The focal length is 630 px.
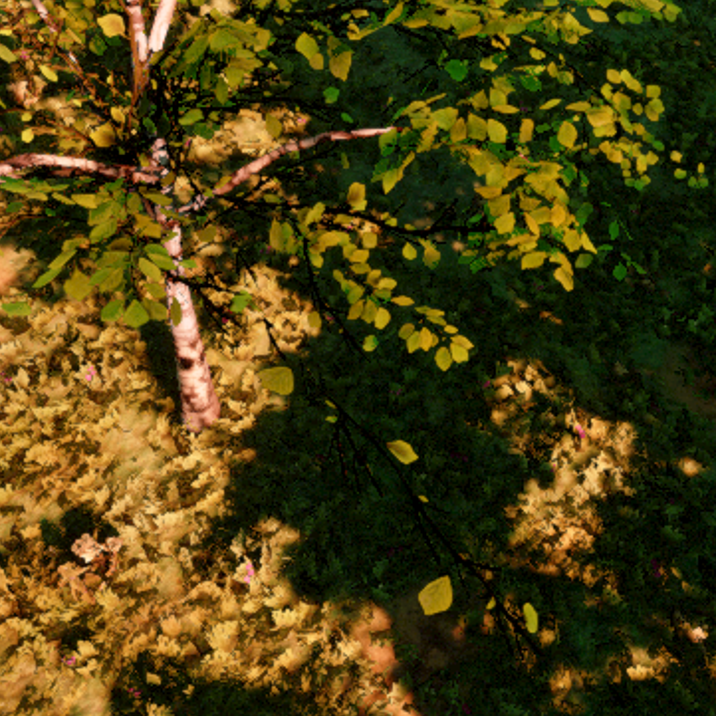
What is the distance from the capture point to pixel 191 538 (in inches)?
288

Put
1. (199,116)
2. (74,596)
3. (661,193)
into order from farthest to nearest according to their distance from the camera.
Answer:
(661,193) → (74,596) → (199,116)

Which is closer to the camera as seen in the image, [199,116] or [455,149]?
[199,116]

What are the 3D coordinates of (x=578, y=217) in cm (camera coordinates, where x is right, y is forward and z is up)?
(162, 439, 103)

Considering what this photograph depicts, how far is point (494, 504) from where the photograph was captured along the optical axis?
7.27 m

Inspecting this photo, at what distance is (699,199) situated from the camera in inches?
367

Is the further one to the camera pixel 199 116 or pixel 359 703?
pixel 359 703

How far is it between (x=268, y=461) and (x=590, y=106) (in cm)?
542

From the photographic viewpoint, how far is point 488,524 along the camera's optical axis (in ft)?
23.0

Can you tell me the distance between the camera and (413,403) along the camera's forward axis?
26.3ft

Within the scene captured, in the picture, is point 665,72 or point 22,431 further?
point 665,72

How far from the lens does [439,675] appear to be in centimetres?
650

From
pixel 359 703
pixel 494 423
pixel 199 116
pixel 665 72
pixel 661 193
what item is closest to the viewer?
pixel 199 116

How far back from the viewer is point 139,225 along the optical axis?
13.5 ft

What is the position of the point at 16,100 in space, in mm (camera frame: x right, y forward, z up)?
(-4977, 9847, 3871)

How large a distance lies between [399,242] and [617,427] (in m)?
3.96

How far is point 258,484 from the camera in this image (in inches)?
301

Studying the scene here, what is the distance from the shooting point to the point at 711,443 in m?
7.59

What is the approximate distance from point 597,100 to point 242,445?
562 centimetres

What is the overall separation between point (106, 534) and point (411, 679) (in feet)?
11.4

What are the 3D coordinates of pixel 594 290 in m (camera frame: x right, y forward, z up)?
(3.46, 8.83, 0.99)

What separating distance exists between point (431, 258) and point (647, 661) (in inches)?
198

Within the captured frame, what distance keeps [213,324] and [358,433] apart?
7.77 ft
